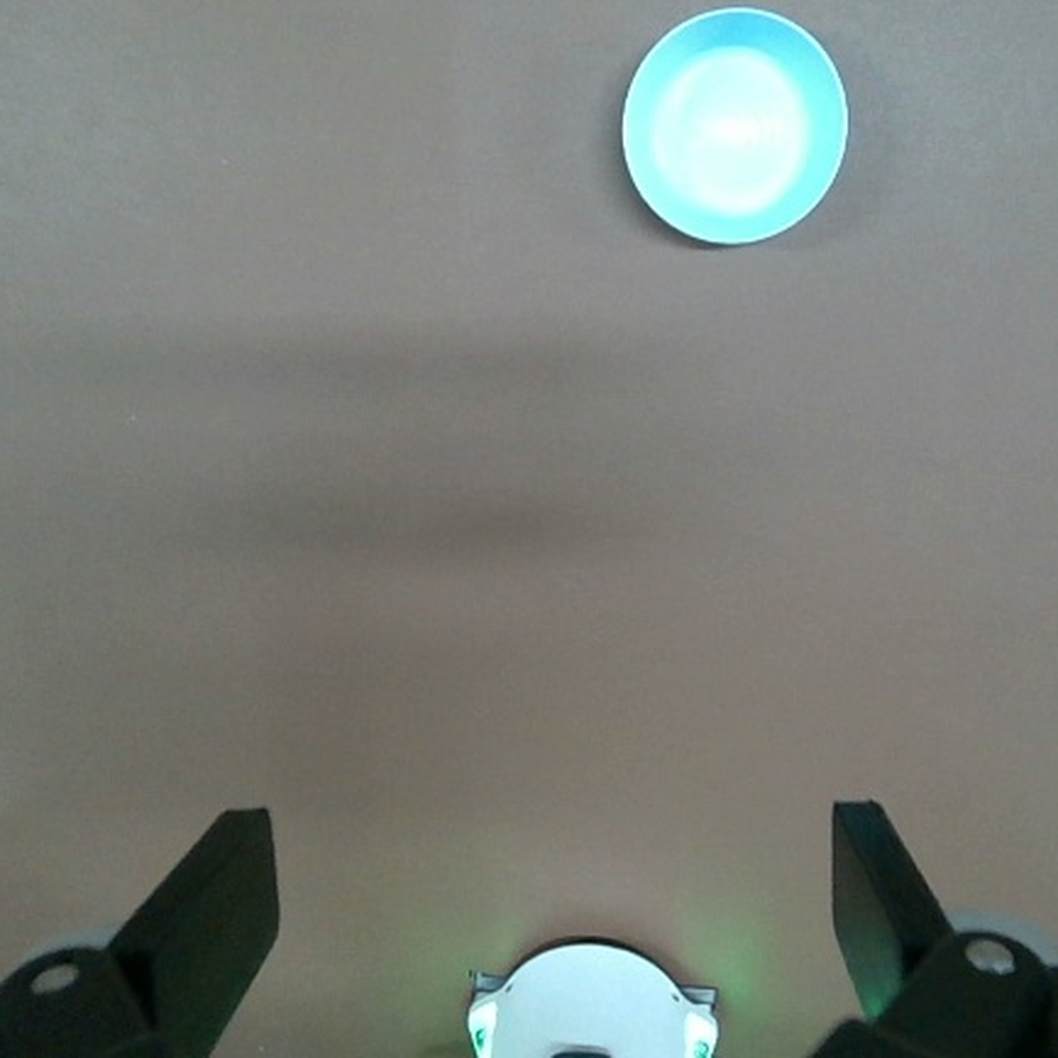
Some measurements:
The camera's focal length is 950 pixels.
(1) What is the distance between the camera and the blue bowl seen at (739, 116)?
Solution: about 541 millimeters
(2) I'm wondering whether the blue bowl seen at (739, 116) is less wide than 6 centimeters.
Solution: no
